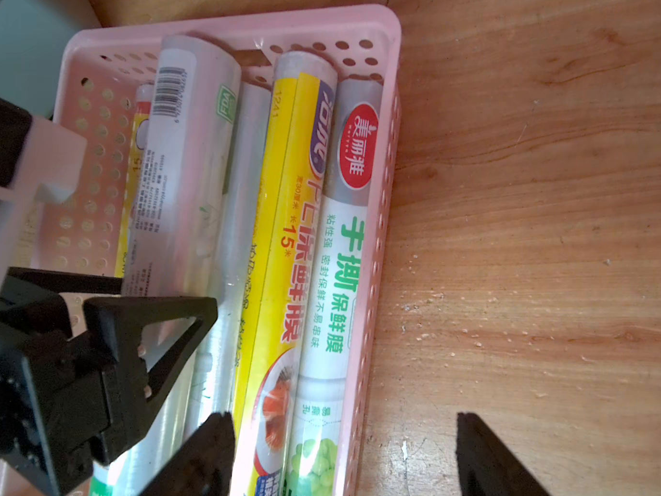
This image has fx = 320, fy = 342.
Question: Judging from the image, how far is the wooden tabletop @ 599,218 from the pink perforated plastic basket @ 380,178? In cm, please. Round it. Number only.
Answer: 15

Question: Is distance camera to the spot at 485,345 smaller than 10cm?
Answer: no

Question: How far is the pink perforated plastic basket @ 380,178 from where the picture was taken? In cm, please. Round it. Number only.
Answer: 17

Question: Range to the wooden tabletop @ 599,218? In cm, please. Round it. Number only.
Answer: 20

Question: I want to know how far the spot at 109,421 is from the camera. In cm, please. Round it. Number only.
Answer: 15

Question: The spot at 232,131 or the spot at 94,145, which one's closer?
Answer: spot at 232,131

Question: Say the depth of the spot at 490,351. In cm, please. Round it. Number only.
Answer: 22

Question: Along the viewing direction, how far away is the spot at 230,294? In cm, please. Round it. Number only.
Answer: 21

